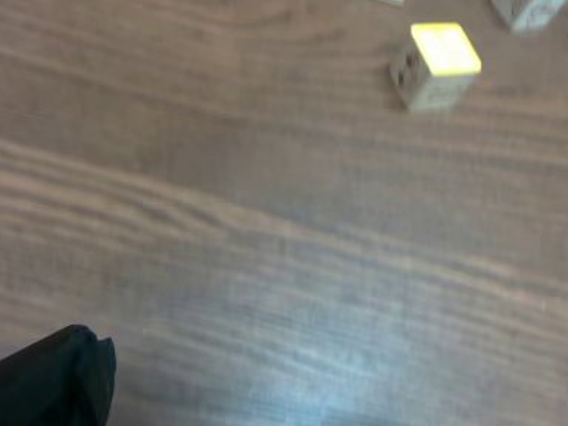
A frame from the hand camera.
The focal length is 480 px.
> Does the wooden cube near x=437, y=62 fit in 80 millimetres of space side to side? Write 1 for yes and 0 for no.
1
> At what distance from the camera does the wooden cube near x=437, y=62 appear? Say it as you would aloud.
Two hundred twenty-six millimetres.
